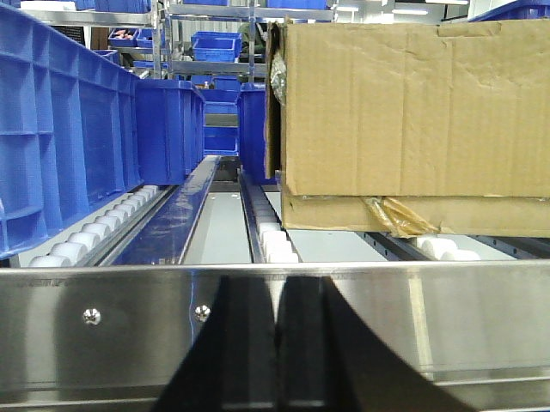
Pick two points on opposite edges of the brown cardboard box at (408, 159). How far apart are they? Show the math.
True span ≈ 19.0 cm
Endpoints: (408, 25), (408, 234)
Span in the image = 234 − 25 = 209 px
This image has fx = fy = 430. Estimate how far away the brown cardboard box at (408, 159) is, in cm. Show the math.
Distance from the camera = focal length × true span / span in the image = 430 × 19.0 / 209 = 39.1 cm
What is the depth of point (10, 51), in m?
0.276
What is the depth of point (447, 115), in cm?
39.0
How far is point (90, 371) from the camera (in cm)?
21.8
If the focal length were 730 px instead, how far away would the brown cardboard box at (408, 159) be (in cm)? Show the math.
Distance from the camera = focal length × true span / span in the image = 730 × 19.0 / 209 = 66.4 cm
